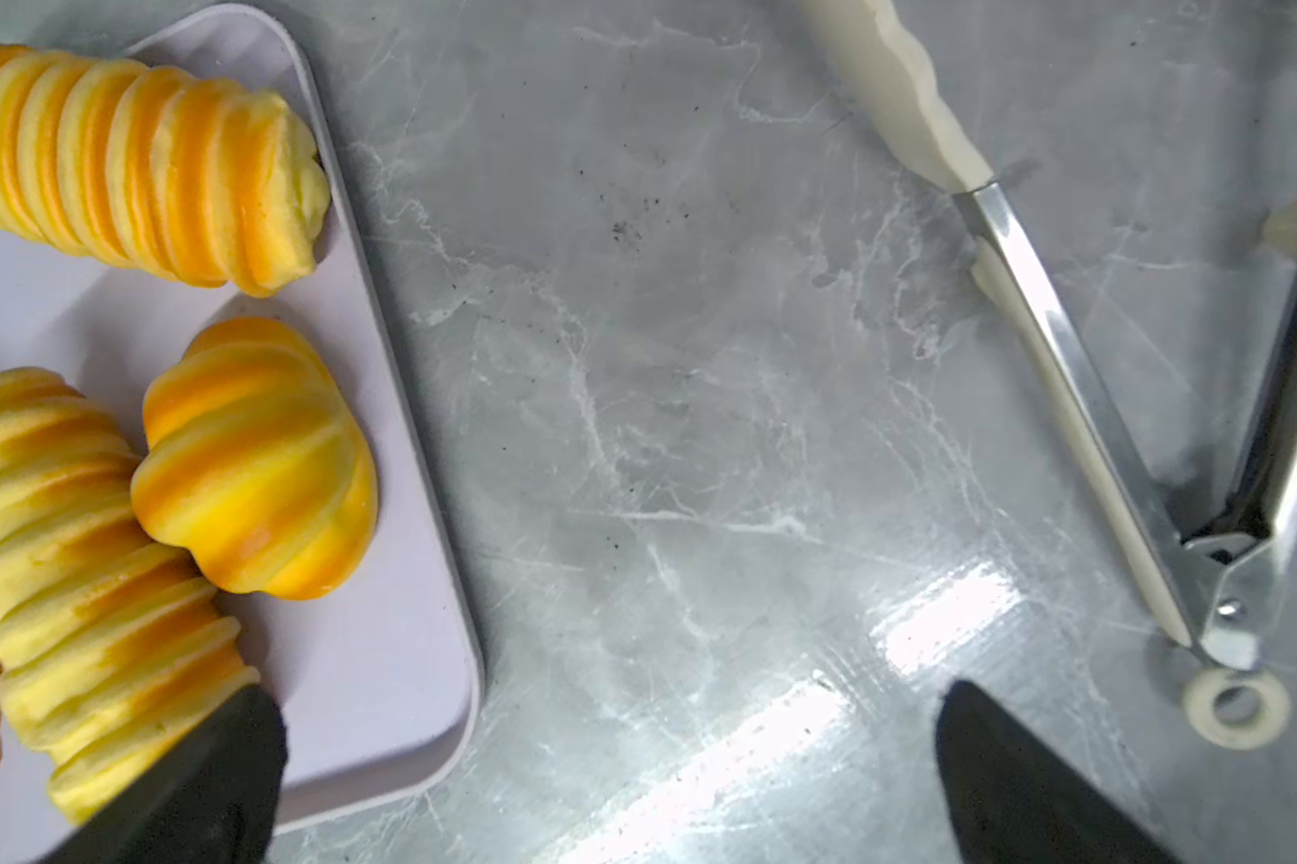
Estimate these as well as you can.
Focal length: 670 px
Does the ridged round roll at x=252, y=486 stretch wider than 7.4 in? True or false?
False.
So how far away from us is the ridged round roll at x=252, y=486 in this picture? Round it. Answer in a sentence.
The ridged round roll at x=252, y=486 appears at a camera distance of 20 cm.
